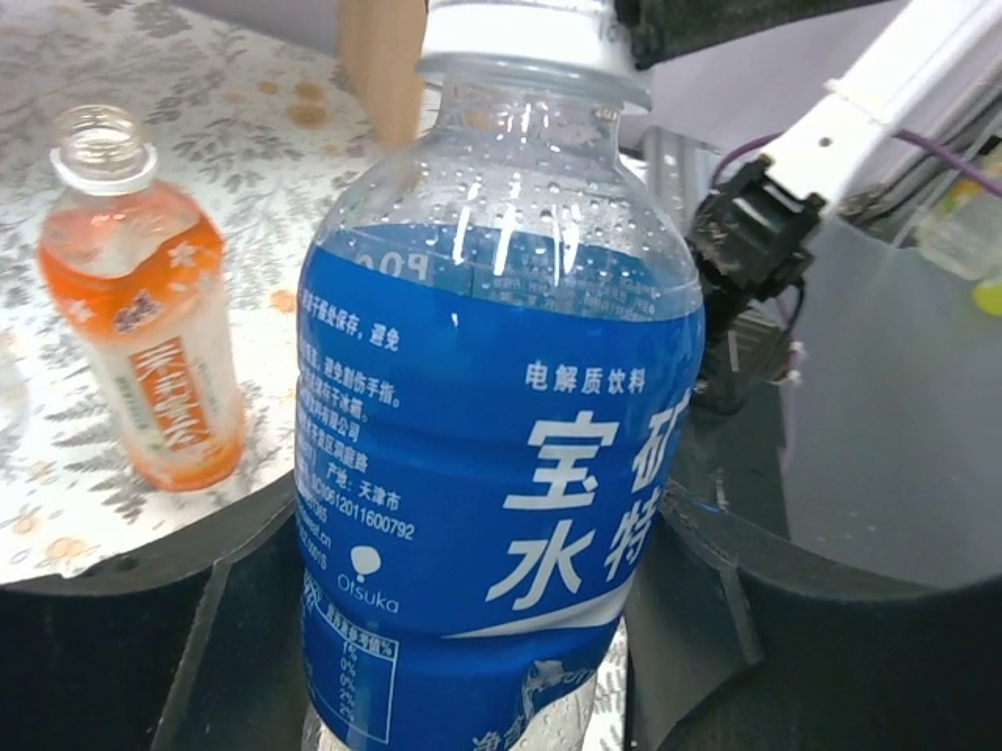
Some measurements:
After a 90-degree counterclockwise rotation of the image, is the orange-liquid bottle near (130, 251) positioned below or above the blue-labelled bottle near (503, 304)?
below
Which of the white cap near (575, 35) or the blue-labelled bottle near (503, 304) sits with a smaller gap to the image's lower border?
the blue-labelled bottle
After rotating the image 360 degrees, is the orange-liquid bottle near (130, 251) on the left or right of the blue-labelled bottle near (503, 304)?
left
Ranked by vertical place in the image, with rank 1 nearest the top edge, which of the blue-labelled bottle near (503, 304) or the white cap near (575, 35) has the higher-numbered rank?
the blue-labelled bottle
Suppose a sound pulse were emitted from the camera. Which would it hit sooner, the white cap near (575, 35) or the orange-liquid bottle near (130, 251)?
the white cap
Suppose a laser rangefinder on the camera measures both. Which reflection returns later, the orange-liquid bottle near (130, 251) or the white cap near (575, 35)?
the orange-liquid bottle
